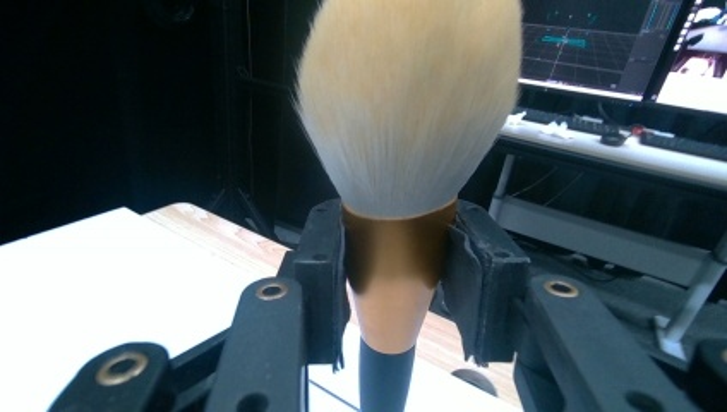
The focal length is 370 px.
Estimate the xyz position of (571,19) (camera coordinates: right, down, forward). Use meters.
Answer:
(0.711, -0.632, 1.258)

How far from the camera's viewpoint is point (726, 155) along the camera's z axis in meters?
1.07

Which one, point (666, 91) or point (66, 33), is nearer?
point (66, 33)

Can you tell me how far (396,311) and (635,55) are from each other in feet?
4.94

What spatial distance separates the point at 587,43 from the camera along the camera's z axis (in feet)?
4.13

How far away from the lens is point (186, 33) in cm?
124.1

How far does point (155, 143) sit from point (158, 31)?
0.36 m

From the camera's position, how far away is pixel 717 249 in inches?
49.66

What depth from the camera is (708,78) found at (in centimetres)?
115.3

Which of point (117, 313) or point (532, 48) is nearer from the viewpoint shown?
point (117, 313)

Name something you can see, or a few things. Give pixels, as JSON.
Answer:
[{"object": "makeup brush", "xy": [403, 112]}]

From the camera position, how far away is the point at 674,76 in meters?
1.19

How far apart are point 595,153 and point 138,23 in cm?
135.7

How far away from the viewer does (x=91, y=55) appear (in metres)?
1.05

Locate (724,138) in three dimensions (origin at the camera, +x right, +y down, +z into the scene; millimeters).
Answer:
(1172, -218, 1203)

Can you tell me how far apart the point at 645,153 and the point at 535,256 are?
930 millimetres

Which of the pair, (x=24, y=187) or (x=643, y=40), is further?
(x=643, y=40)

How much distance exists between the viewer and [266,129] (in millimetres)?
1467
